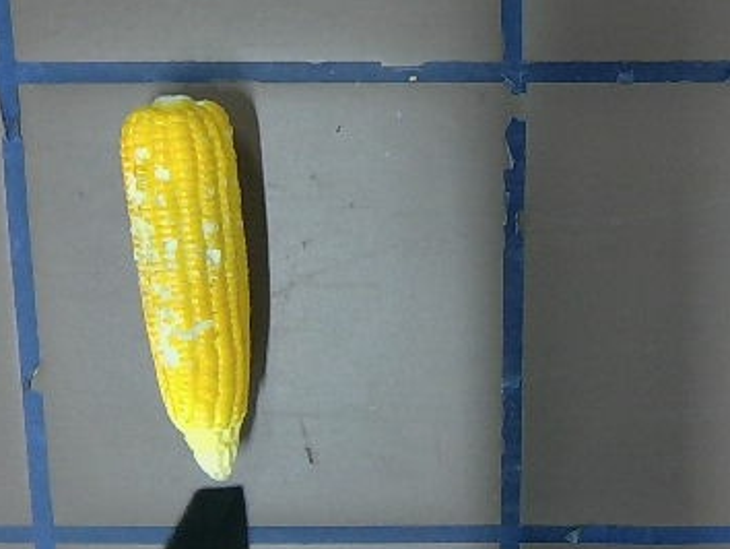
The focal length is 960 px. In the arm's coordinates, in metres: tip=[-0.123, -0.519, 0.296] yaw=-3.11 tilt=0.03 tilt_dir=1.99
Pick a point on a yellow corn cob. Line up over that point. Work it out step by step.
Yellow corn cob: at (178, 159)
Spot straight below the gripper: (480, 193)
Error right in the image: about -0.136 m
Error up in the image: about 0.023 m
Image right, in the arm's axes = (cos(yaw), sin(yaw)) = (cos(-3.11), sin(-3.11)) = (-1.000, -0.032)
Image up, in the arm's axes = (-sin(yaw), cos(yaw)) = (0.032, -1.000)
Move = error right * image right + error up * image up = -0.136 * (-1.000, -0.032) + 0.023 * (0.032, -1.000) = (0.137, -0.019) m
Goal = tip + move = (-0.123, -0.519) + (0.137, -0.019) = (0.014, -0.538) m
Distance to move = sqrt(0.137^2 + (-0.019)^2) = 0.138 m
Lined up to begin with (within 0.02 m)? 0.138 >= 0.02, so no
